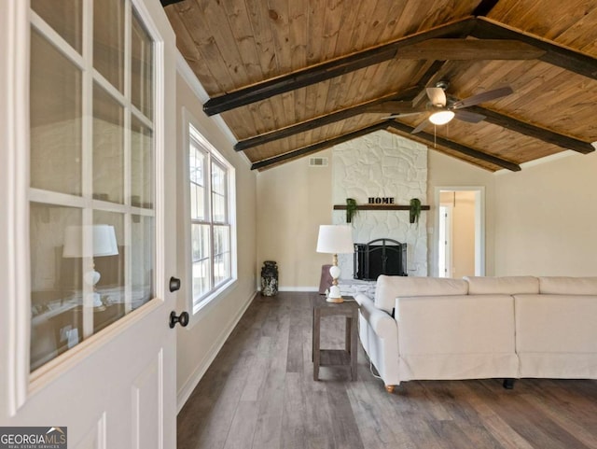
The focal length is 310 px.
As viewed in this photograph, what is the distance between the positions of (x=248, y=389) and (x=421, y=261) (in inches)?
188

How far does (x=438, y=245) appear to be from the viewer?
6402mm

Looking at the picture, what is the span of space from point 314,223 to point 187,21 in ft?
15.6

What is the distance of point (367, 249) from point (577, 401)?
13.1ft

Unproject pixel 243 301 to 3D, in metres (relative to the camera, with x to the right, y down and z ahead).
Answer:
(-0.85, 1.21, 4.88)

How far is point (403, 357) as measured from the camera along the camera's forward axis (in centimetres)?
239

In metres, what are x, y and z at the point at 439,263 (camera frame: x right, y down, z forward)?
(3.01, 0.83, 6.63)

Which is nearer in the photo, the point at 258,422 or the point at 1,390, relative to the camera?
the point at 1,390

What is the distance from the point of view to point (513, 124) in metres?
4.36

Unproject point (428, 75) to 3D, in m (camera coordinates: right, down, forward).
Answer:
(1.64, -1.88, 3.93)

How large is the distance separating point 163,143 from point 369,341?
2.37 meters

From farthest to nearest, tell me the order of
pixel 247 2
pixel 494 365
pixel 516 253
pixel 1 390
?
pixel 516 253
pixel 494 365
pixel 247 2
pixel 1 390

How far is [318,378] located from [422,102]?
350cm

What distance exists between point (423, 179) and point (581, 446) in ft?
16.8

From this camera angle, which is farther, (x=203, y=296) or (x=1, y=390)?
(x=203, y=296)

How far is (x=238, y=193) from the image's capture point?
4645 mm

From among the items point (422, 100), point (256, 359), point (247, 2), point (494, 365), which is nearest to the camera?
point (247, 2)

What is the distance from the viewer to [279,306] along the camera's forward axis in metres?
5.16

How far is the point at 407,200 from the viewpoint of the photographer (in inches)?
250

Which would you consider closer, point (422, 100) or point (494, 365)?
point (494, 365)

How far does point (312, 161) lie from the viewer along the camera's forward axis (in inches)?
252

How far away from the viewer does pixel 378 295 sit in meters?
2.59

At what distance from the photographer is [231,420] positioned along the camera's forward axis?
208cm
